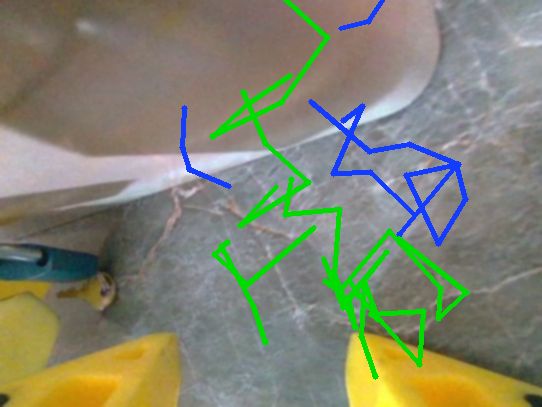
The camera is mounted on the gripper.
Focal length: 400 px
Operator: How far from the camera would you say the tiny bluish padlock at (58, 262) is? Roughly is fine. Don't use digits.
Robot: fourteen centimetres
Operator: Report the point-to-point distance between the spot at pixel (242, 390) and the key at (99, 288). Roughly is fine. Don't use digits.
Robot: seven centimetres
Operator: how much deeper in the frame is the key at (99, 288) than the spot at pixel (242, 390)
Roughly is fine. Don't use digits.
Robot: four centimetres
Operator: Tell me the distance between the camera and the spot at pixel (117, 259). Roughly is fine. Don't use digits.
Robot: fifteen centimetres
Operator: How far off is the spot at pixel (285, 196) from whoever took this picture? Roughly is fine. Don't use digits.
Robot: ten centimetres
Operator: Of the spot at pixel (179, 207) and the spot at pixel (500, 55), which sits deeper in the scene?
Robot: the spot at pixel (179, 207)
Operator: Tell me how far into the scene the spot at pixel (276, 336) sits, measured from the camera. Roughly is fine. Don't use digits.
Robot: eleven centimetres
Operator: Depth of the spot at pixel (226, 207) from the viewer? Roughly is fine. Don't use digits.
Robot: twelve centimetres
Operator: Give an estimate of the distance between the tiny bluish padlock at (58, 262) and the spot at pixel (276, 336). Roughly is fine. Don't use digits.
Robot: nine centimetres
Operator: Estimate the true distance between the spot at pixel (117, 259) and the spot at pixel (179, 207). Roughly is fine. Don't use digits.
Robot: four centimetres
